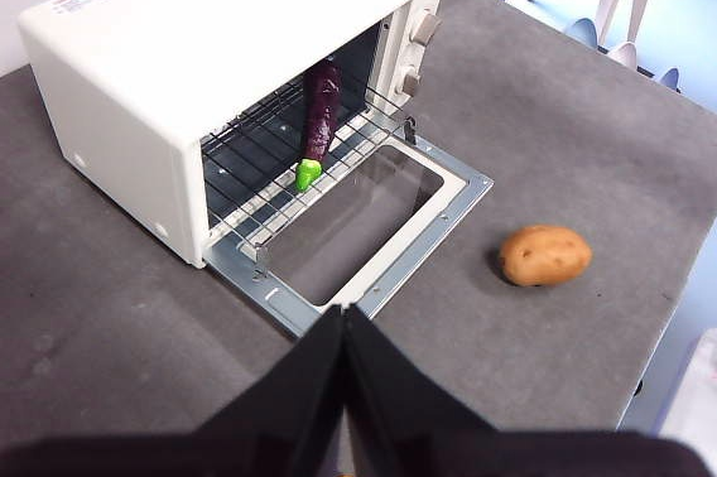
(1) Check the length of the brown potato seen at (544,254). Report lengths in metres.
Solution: Approx. 0.094 m
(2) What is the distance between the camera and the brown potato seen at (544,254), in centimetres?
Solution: Approx. 58.3 cm
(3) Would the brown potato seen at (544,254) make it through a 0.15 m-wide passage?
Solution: Yes
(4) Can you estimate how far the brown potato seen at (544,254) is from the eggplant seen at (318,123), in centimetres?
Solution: Approx. 26.4 cm
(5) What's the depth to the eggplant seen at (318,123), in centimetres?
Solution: Approx. 56.8 cm
